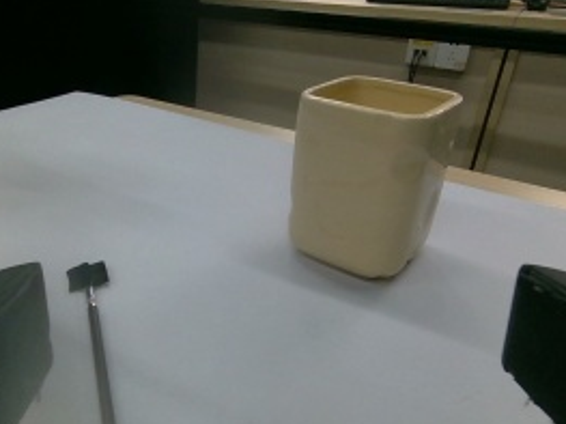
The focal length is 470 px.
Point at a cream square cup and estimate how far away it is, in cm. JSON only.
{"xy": [375, 171], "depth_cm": 26.1}
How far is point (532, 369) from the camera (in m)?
0.080
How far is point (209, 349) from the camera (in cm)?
24.9
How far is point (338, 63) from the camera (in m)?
1.524
